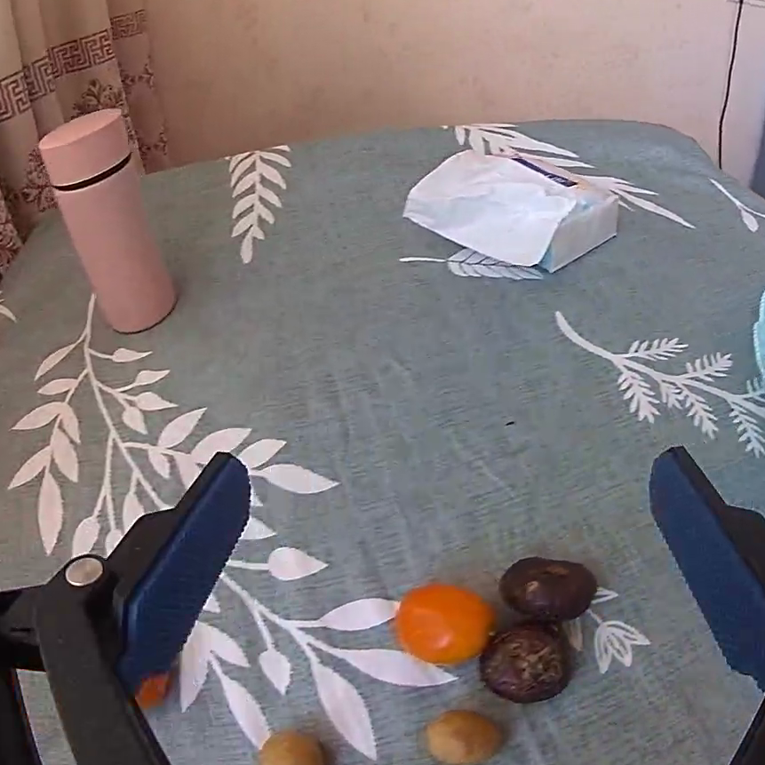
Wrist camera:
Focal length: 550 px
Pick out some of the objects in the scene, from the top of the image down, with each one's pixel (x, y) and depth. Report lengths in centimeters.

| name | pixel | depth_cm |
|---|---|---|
| pink thermos bottle | [93, 175] | 29.3 |
| tissue pack | [513, 210] | 40.2 |
| dark brown mushroom | [540, 588] | 20.5 |
| orange fruit | [438, 624] | 19.6 |
| dark brown mushroom | [529, 662] | 18.8 |

